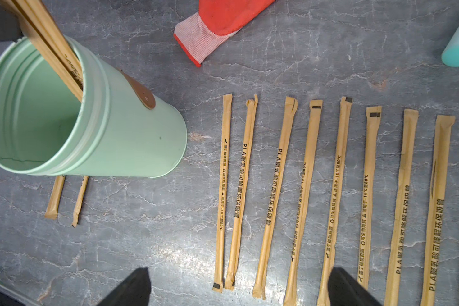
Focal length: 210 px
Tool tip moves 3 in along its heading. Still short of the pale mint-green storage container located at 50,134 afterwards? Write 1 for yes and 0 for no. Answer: 1
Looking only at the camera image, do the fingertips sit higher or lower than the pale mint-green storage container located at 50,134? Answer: lower
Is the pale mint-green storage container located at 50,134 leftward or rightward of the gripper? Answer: left
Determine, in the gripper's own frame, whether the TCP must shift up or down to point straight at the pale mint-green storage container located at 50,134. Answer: up
